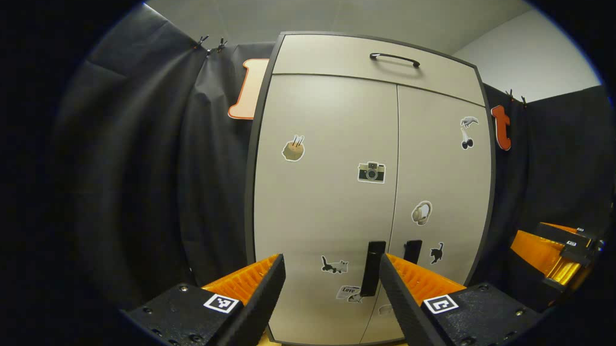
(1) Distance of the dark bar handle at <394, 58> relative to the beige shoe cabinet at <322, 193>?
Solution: 36 centimeters
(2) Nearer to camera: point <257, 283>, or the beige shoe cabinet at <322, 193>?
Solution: Point <257, 283>
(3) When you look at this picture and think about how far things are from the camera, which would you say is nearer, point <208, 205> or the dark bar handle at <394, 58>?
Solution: The dark bar handle at <394, 58>
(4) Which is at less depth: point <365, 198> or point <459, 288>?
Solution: Point <459, 288>
